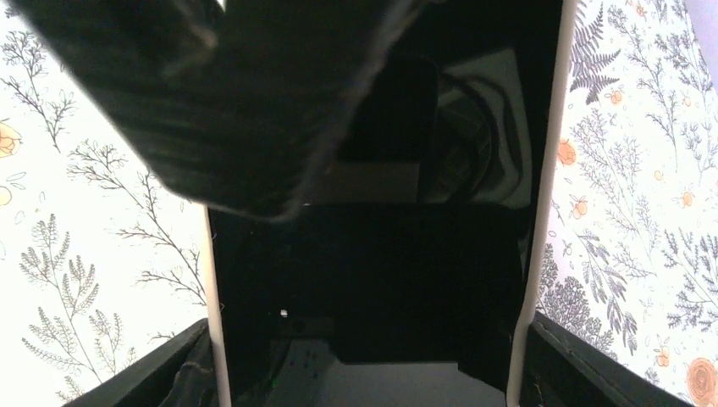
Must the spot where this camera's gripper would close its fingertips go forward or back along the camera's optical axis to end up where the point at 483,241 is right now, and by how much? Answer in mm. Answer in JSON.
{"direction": "back", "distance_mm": 18}

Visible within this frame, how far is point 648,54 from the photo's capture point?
324mm

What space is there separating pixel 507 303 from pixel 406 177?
0.036 meters

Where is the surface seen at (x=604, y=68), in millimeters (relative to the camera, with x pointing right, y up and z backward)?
(206, 117, -304)

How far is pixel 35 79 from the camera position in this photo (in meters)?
0.170

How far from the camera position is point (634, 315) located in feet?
0.943

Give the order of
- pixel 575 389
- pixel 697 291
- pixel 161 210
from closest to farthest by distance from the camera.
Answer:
pixel 575 389
pixel 161 210
pixel 697 291

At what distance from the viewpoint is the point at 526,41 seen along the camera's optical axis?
69 millimetres

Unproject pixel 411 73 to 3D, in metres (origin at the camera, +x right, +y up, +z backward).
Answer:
(0.010, 0.026, -0.070)

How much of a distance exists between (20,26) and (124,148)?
0.071 m

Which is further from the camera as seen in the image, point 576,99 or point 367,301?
point 576,99

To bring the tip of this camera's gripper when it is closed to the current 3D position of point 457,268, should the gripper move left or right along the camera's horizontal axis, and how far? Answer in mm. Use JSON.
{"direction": "right", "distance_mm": 19}

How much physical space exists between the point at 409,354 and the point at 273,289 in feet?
0.112

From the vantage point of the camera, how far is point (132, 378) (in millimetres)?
66

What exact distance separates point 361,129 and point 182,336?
0.062m

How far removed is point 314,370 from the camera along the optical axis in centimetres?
8.4

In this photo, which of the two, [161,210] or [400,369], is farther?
[161,210]

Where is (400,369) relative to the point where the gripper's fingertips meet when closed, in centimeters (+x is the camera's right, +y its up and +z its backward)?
(0.7, -0.3, 1.2)

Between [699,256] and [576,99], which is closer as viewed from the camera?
[576,99]

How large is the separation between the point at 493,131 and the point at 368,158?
0.026 meters

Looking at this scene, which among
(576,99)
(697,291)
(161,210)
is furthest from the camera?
(697,291)

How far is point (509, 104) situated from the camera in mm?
72

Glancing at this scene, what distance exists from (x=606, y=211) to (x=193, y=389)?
0.316 metres

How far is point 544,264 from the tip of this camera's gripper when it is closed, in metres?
0.212

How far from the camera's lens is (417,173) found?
75 millimetres

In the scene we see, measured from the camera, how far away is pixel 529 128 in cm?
7.2

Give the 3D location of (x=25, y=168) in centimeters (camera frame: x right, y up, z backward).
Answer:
(-15.3, 1.8, -16.5)
